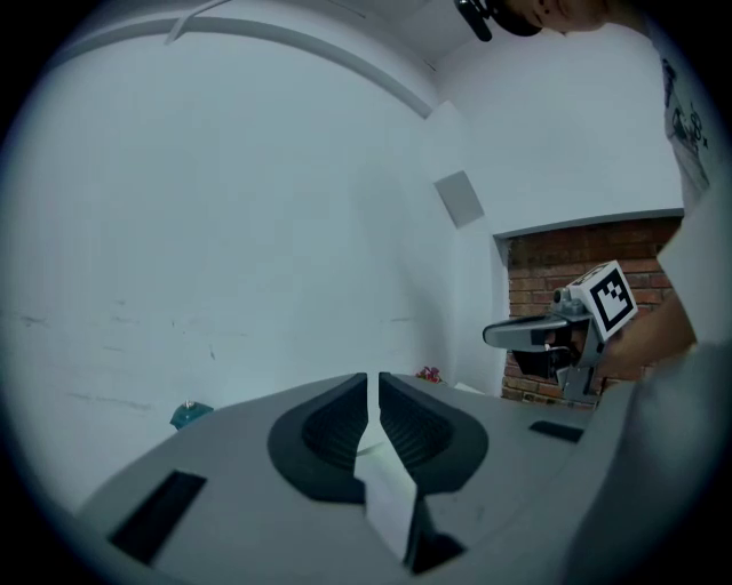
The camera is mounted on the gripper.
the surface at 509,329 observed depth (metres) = 0.169
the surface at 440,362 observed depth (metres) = 0.647
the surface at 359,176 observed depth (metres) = 0.464
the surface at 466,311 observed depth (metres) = 0.720
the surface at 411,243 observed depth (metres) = 0.572
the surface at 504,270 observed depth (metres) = 0.737
